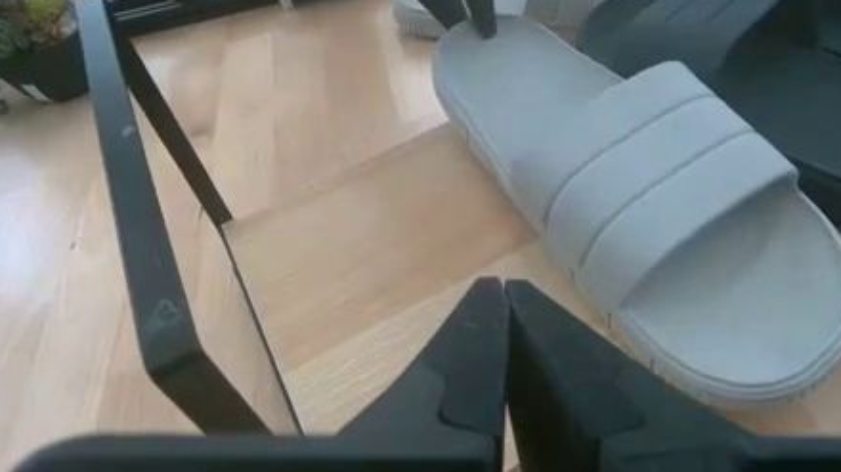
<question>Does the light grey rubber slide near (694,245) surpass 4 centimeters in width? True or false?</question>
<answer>true</answer>
